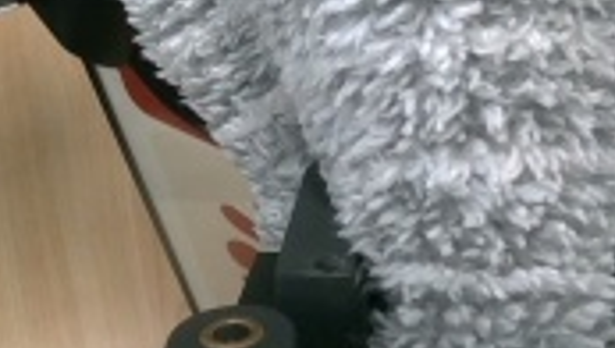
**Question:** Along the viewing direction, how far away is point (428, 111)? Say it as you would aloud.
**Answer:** three inches

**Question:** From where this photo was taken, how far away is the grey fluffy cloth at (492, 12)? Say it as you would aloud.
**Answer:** three inches

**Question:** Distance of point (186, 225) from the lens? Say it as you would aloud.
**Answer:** nine inches

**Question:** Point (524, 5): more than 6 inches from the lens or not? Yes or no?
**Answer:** no

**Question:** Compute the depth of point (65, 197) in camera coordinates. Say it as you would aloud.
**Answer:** sixteen inches

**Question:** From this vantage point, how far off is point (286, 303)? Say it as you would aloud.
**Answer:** three inches

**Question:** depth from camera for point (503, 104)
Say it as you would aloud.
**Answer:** three inches

